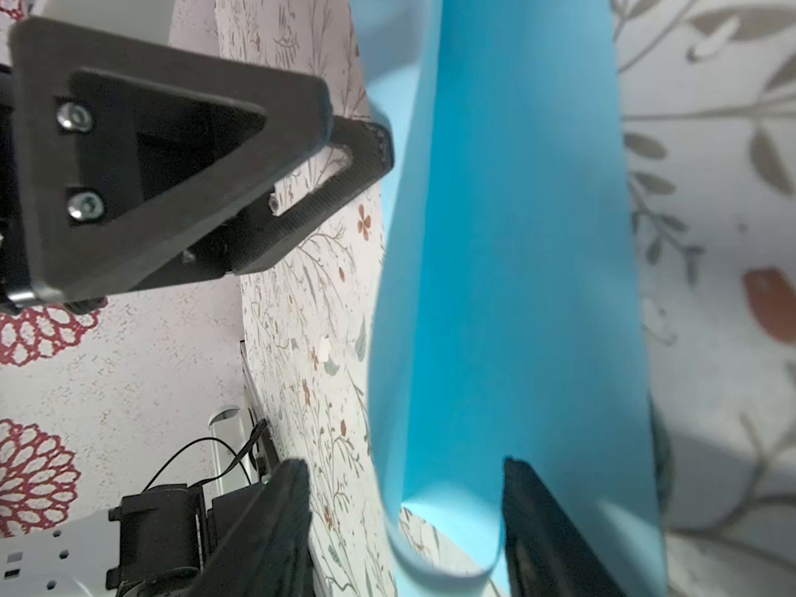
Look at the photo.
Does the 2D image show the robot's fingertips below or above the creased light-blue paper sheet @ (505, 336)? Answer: Below
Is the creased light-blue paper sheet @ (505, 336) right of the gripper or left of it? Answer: Right
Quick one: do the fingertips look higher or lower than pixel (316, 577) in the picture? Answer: Higher
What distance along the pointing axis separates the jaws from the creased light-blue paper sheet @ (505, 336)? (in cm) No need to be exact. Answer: Approximately 2 centimeters
